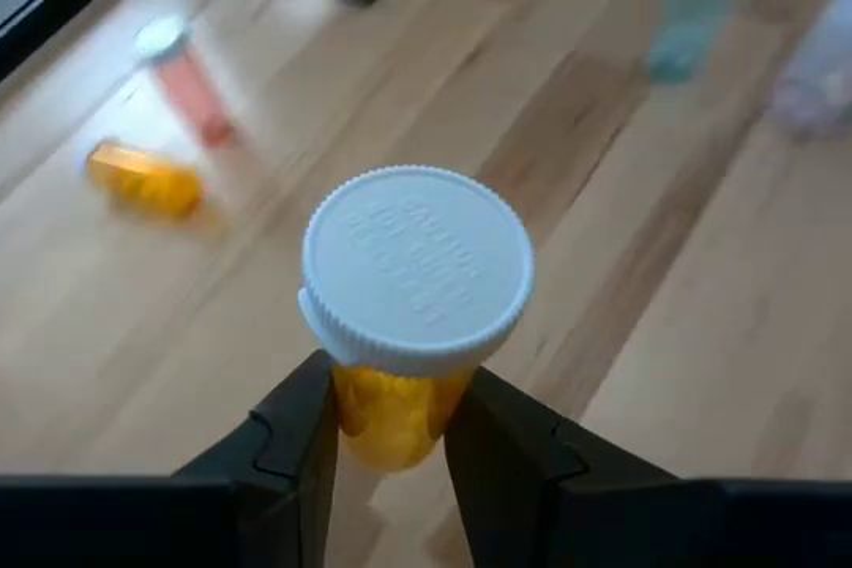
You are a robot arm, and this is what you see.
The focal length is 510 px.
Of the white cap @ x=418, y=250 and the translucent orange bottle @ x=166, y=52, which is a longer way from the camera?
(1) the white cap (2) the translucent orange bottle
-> (2)
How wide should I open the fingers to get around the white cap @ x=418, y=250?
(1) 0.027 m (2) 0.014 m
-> (1)
